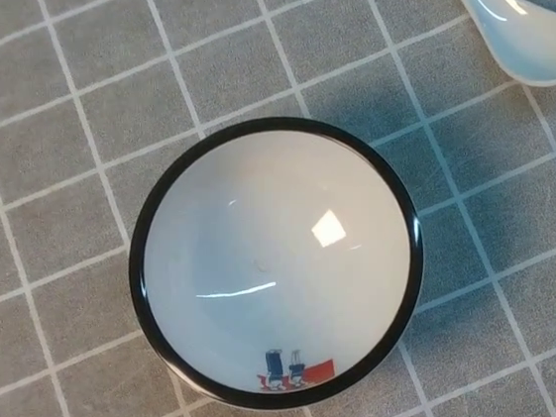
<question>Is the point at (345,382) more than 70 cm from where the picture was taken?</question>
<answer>No</answer>
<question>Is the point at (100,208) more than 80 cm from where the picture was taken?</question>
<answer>No</answer>
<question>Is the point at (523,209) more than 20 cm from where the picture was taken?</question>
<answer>Yes</answer>
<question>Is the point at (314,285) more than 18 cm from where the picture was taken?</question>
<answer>Yes</answer>
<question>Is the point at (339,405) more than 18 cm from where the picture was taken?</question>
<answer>Yes</answer>
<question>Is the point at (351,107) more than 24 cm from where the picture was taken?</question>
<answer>Yes</answer>
